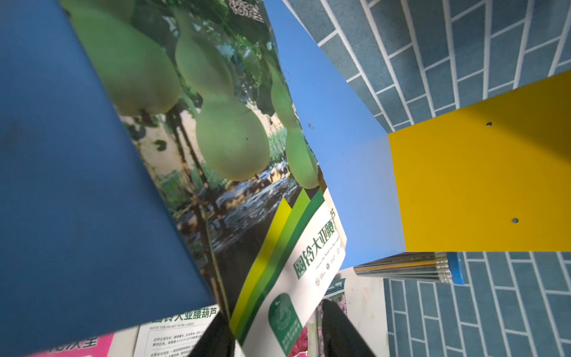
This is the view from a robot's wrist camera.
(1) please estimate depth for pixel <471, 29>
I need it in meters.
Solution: about 0.294 meters
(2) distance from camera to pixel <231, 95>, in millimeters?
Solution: about 95 millimeters
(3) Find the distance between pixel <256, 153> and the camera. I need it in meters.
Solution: about 0.099 meters
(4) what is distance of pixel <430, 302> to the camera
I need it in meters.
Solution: about 0.592 meters
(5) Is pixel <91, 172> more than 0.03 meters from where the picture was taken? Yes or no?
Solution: yes
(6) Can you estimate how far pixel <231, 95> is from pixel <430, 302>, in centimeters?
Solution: about 77.1 centimeters
